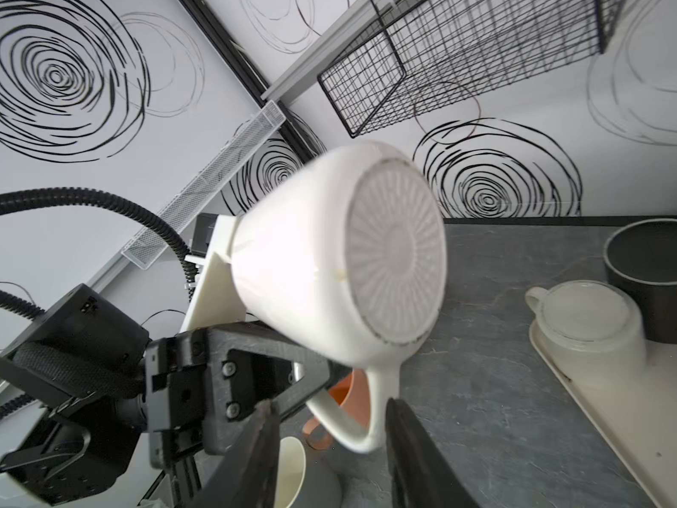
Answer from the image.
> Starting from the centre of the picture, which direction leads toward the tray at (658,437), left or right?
right
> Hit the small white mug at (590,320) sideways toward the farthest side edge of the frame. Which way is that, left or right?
left
